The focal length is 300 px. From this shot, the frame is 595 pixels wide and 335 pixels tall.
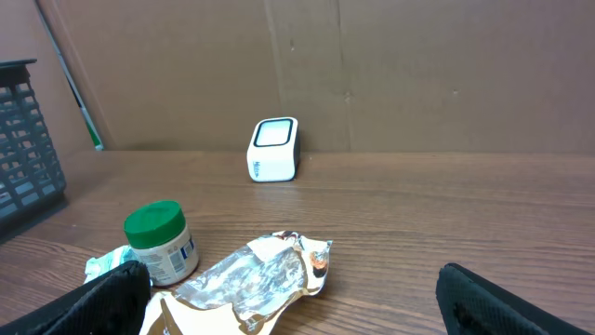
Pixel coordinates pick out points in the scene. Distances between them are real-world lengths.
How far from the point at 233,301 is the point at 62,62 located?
99.9 cm

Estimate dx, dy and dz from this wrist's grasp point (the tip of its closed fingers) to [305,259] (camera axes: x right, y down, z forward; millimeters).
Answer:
(11, 61, 219)

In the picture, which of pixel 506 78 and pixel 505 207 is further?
pixel 506 78

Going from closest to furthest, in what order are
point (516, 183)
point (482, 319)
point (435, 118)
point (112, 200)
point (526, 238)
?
point (482, 319) < point (526, 238) < point (516, 183) < point (435, 118) < point (112, 200)

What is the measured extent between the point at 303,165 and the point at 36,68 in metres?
0.851

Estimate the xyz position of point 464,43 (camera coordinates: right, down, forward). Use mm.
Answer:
(277, -201, 489)

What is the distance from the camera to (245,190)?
1.828 feet

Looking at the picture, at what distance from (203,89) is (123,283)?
709 millimetres

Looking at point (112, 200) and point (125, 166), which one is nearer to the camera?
point (112, 200)

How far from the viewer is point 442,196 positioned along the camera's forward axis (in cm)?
44.5

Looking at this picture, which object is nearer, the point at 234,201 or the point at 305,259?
the point at 305,259

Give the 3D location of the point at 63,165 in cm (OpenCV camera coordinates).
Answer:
(-67.6, -0.3, 87.4)

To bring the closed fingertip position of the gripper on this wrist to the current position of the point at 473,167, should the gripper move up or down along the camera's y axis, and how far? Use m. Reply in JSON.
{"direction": "up", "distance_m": 0.034}

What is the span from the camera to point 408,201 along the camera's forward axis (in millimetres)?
448

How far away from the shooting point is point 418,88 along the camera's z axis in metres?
0.545

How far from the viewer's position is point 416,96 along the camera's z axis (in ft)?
1.809

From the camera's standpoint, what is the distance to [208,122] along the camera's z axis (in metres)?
0.770

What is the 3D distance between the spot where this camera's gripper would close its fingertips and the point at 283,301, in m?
0.200

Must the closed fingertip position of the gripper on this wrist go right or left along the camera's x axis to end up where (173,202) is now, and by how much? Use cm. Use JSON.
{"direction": "left", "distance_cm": 15.1}

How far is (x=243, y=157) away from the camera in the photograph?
706mm

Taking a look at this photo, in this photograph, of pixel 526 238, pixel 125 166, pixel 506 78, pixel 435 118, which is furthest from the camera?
pixel 125 166

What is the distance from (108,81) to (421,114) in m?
0.836

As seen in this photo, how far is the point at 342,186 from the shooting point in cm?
51.8

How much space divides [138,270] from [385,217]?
0.376 m

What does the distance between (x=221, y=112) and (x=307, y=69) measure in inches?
9.85

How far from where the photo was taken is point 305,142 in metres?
0.685

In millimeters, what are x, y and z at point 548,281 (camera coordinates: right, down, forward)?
(246, 112, 291)
